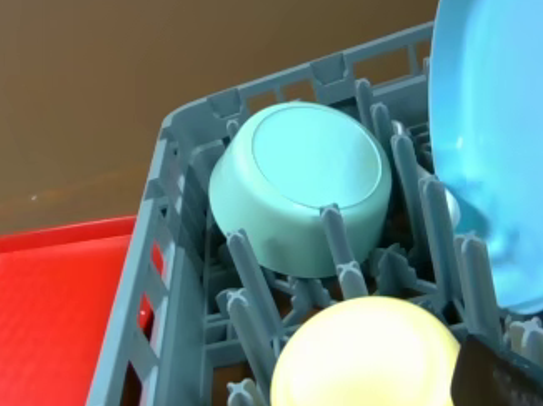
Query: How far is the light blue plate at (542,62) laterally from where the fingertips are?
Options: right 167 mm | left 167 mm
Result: right 167 mm
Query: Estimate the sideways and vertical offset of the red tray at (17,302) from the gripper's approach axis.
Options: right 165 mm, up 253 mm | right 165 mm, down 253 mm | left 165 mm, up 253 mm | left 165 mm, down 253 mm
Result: left 165 mm, down 253 mm
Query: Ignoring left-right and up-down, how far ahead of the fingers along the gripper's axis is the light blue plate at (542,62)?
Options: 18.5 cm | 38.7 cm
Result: 18.5 cm
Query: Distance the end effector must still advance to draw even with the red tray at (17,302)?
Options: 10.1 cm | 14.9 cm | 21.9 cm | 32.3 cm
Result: 32.3 cm
